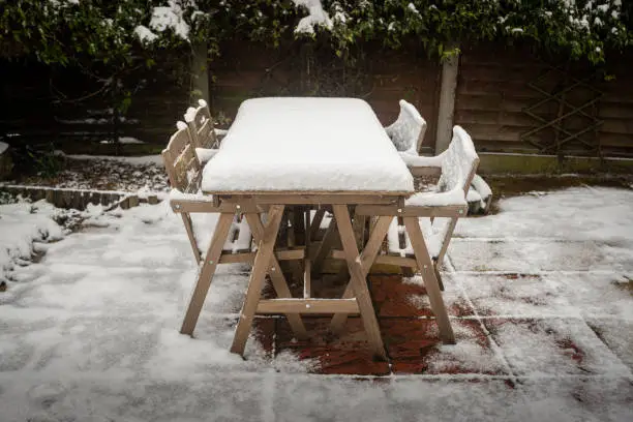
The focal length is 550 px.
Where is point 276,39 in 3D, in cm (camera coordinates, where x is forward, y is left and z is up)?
(683, 49, 213)

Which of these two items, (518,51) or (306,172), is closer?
(306,172)

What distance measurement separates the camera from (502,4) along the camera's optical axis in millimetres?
6781

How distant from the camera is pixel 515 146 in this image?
773 cm

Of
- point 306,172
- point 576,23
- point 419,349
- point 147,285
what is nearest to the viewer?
point 306,172

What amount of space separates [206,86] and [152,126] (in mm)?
965

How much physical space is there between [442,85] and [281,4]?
2.38m

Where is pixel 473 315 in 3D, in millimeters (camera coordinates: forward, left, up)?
(3820, -1088, -729)

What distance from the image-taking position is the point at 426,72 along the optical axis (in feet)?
24.4

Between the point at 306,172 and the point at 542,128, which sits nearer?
the point at 306,172

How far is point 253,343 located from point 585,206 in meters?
4.41

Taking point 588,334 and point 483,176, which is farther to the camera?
point 483,176

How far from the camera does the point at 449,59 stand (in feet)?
23.7

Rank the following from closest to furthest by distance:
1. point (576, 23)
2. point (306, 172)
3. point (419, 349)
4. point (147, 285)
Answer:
point (306, 172)
point (419, 349)
point (147, 285)
point (576, 23)

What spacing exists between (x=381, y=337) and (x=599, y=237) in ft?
9.77

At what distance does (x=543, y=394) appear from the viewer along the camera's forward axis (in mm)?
3025

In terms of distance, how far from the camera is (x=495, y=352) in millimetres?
3412

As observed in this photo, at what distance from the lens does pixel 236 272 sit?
4.36m

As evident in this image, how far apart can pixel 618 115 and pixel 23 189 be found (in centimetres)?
751

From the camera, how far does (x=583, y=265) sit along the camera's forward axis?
15.2ft

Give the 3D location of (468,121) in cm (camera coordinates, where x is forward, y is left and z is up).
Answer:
(763, -210, 124)

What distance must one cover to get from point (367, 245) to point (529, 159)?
5.21 m

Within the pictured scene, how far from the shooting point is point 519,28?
6730 mm
